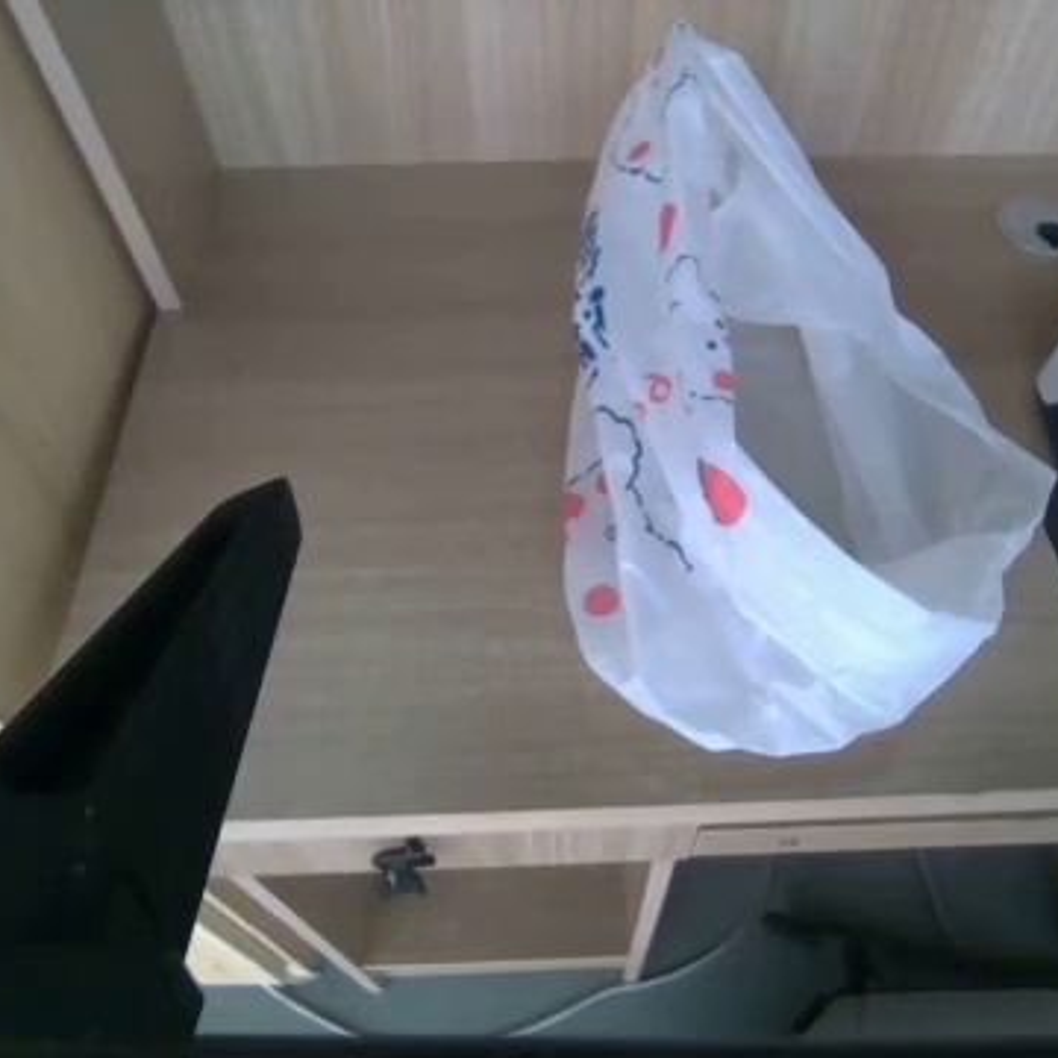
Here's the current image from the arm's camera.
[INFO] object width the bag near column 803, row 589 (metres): 0.264
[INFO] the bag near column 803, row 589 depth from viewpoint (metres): 0.382
